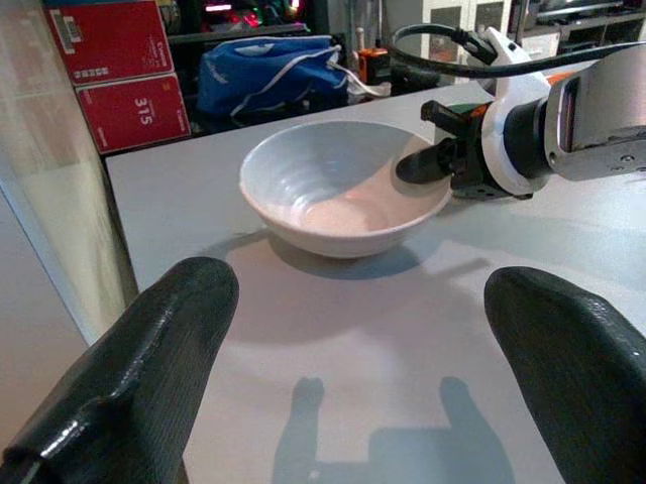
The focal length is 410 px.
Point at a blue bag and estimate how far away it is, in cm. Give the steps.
Position in the image: (260, 73)
Opposite edges: (199, 83), (335, 60)
Apparent span = √((335 - 199)² + (83 - 60)²) = 138 px
Physical span ≈ 27.8 cm
Depth = focal length × physical span / apparent span = 410 × 27.8 / 138 = 82.6 cm
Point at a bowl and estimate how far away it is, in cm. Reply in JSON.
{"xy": [321, 184], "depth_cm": 38.5}
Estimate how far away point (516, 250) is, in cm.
32.8
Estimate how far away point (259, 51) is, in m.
0.80
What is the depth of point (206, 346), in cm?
8.4
